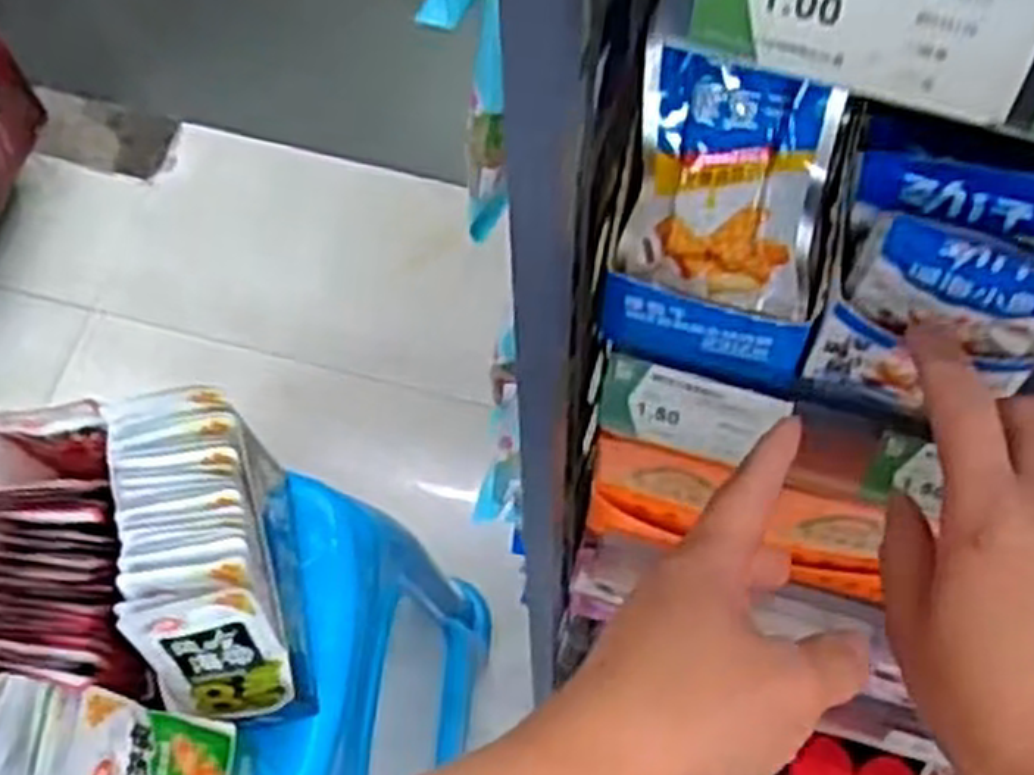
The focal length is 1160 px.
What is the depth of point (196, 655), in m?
0.649
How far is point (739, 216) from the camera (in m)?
0.382
